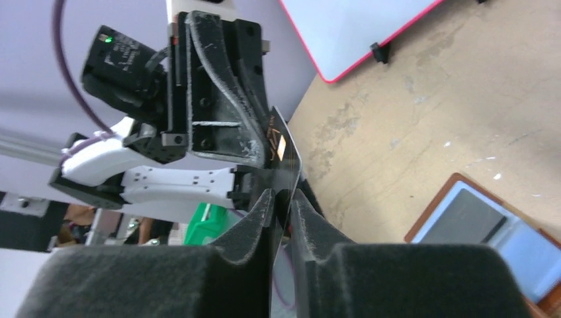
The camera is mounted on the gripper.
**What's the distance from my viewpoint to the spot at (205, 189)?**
It's about 19.6 inches away.

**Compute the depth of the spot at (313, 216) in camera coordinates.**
It's roughly 4.0 inches from the lens.

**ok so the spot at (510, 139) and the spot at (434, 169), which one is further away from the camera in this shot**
That would be the spot at (434, 169).

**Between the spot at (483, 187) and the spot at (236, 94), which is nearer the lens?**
The spot at (236, 94) is the nearer one.

